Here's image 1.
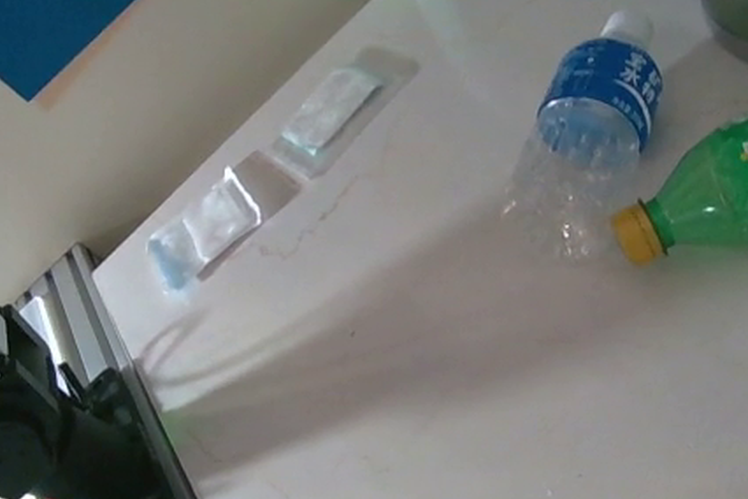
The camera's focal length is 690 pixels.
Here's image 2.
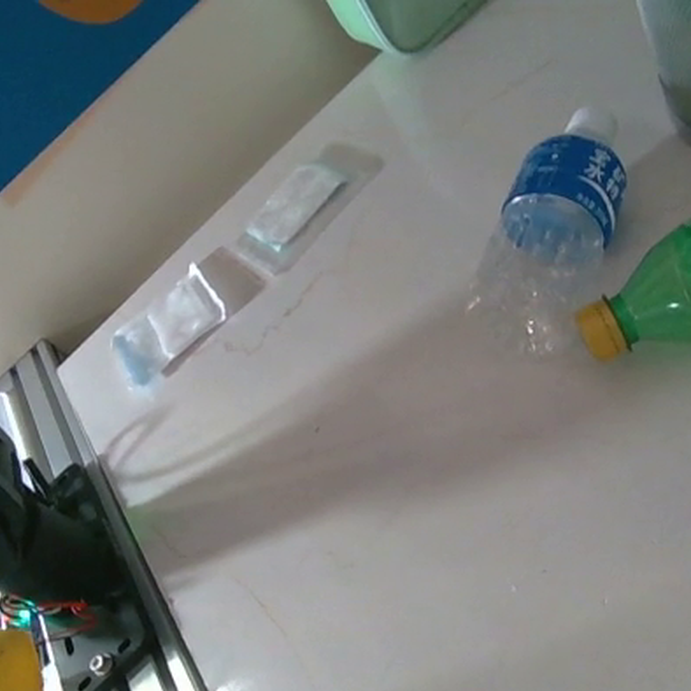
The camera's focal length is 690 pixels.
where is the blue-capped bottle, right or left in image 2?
right
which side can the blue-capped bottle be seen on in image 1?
right
